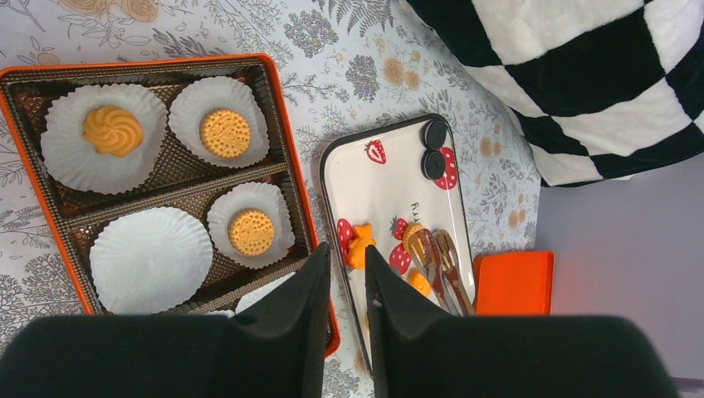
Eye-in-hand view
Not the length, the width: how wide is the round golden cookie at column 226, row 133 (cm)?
4.7
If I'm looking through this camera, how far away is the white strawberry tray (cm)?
50.3
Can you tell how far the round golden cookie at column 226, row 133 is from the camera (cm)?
34.9
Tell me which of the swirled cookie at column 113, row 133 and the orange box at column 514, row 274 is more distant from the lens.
orange box
